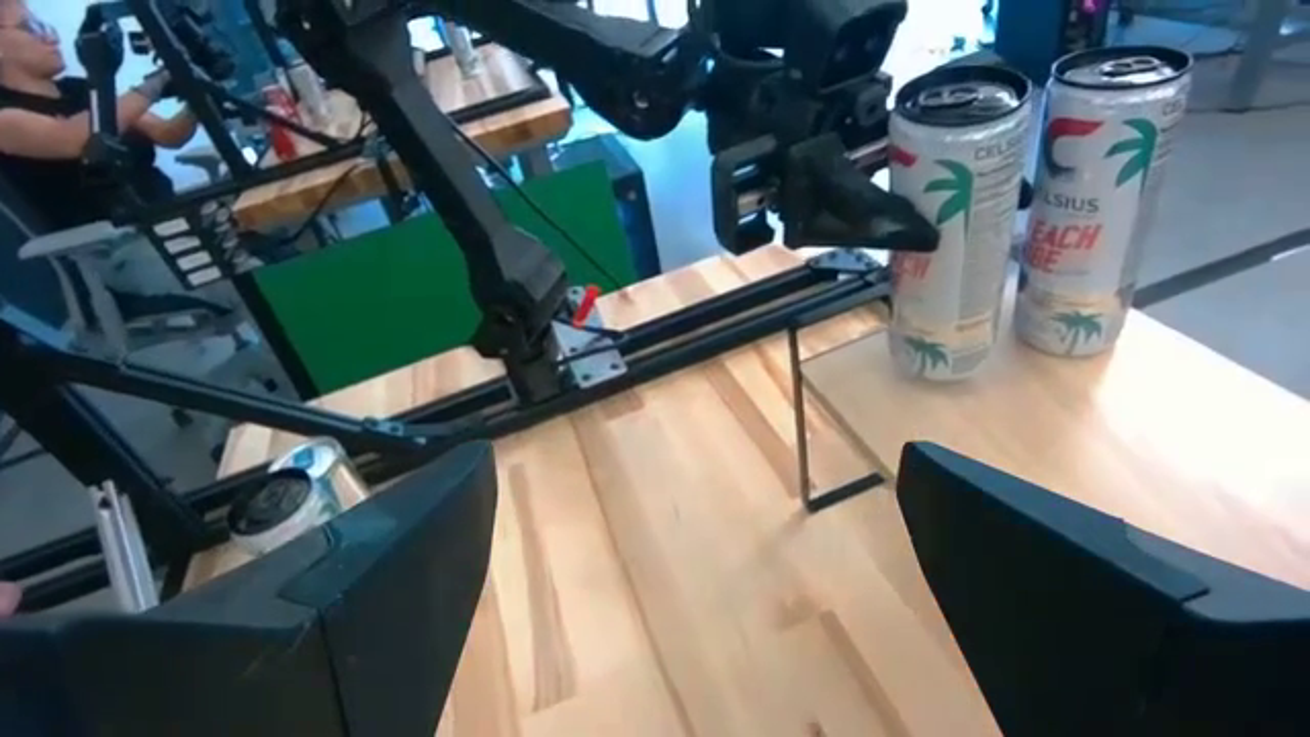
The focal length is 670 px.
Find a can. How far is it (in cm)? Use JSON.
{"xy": [1116, 93], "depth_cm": 29.3}
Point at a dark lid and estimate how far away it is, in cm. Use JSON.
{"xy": [267, 508], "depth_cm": 41.5}
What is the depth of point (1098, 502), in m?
0.307
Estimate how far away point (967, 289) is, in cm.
33.4
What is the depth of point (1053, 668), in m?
0.074
